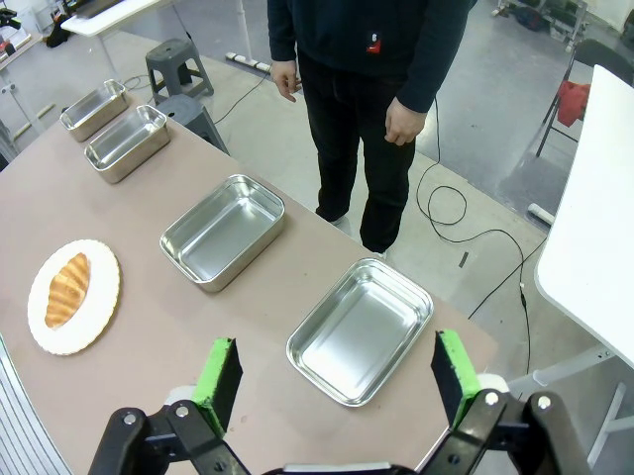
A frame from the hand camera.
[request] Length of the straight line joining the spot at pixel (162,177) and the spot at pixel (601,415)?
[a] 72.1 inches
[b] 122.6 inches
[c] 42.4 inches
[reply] a
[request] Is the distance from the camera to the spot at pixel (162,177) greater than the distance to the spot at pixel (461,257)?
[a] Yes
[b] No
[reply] b
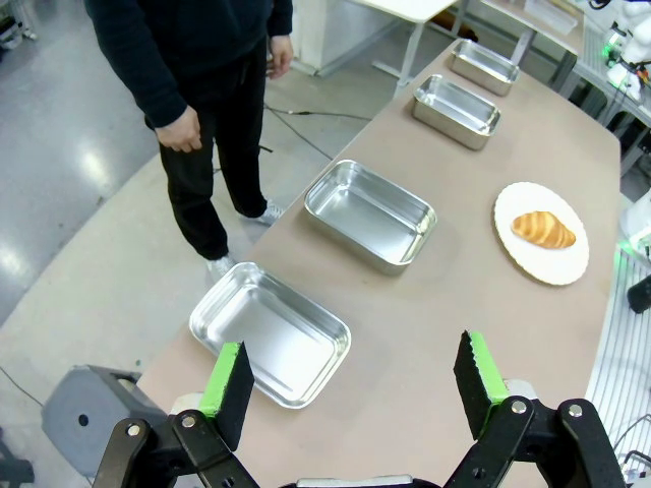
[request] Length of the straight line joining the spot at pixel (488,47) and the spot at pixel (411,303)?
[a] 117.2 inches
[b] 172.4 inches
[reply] a
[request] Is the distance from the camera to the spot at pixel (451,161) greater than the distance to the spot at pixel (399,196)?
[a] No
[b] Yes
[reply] b
